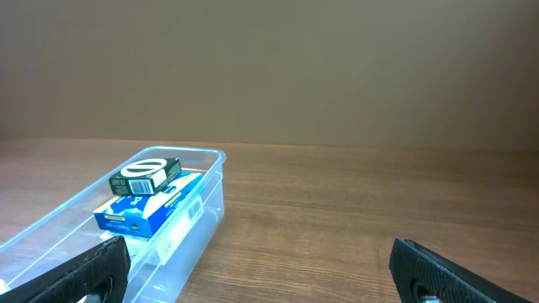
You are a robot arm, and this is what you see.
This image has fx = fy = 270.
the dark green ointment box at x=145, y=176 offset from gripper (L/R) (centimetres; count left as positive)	15.0
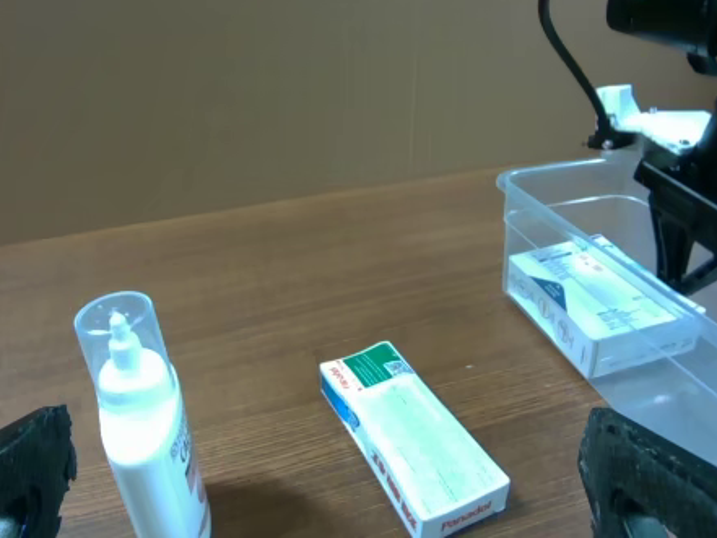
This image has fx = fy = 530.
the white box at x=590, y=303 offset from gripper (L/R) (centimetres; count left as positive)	-16.8
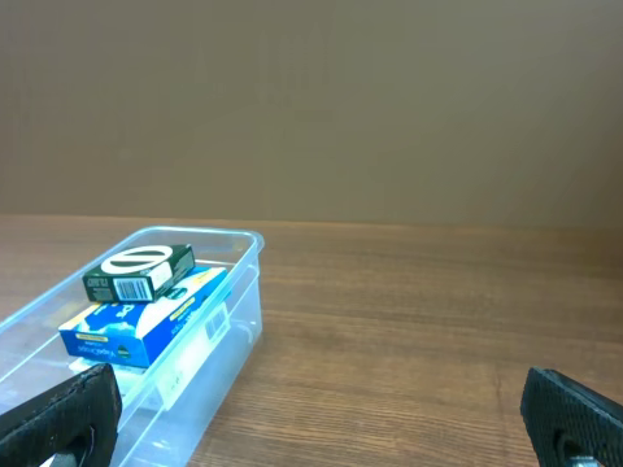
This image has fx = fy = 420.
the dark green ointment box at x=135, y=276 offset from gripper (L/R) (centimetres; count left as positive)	15.5
